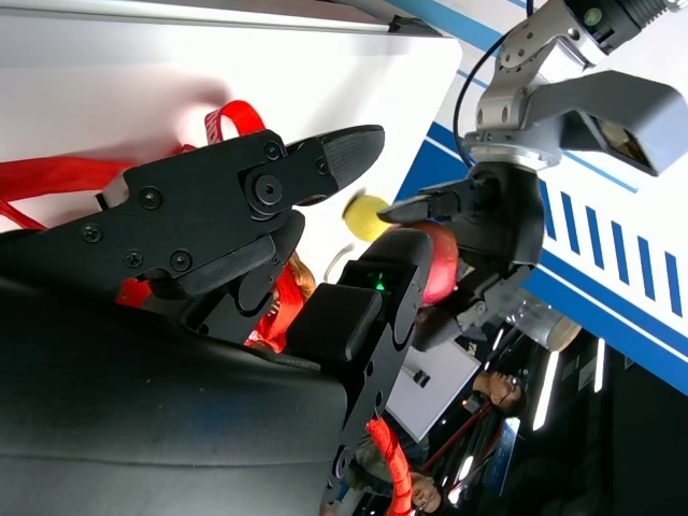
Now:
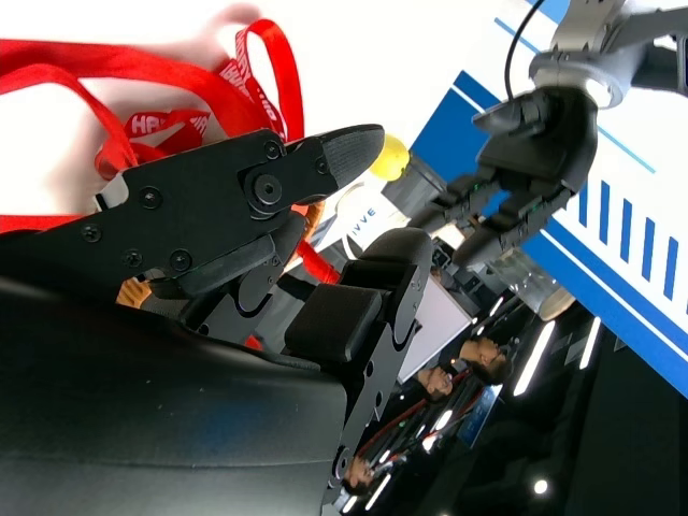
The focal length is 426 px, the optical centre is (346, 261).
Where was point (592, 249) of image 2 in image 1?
[590, 275]
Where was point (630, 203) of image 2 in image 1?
[618, 225]
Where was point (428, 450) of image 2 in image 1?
[455, 504]
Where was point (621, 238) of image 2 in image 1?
[617, 260]
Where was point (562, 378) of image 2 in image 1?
[579, 405]
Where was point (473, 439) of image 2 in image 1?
[501, 484]
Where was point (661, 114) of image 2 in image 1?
hidden
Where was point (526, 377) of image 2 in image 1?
[542, 408]
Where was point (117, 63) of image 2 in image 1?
[56, 177]
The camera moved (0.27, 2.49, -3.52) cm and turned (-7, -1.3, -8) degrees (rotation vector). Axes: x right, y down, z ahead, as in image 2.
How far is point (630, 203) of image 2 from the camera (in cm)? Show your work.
Same point in image 1: (618, 225)
Lens distortion: small
Without the rotation = (618, 225) rotated by (7, 1.3, 8) degrees = (641, 211)
Parallax in x = 641 - 630 = 11 px
Pixels from centre = 641 - 346 = 295 px
Depth = (focal length · move right - pixels from centre · move ahead) / parallax = (426 · 0.27 - 295 · (-3.52)) / 11 = (115.02 - (-1038.4)) / 11 = 1153.42 / 11 = 104.9 cm
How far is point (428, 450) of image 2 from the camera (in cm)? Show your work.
Same point in image 1: (455, 504)
Lens distortion: small
Without the rotation = (455, 504) rotated by (7, 1.3, 8) degrees = (429, 453)
Parallax in y = 453 - 450 = 3 px, too small to triangulate
Estimated depth ≈ 465.7 cm
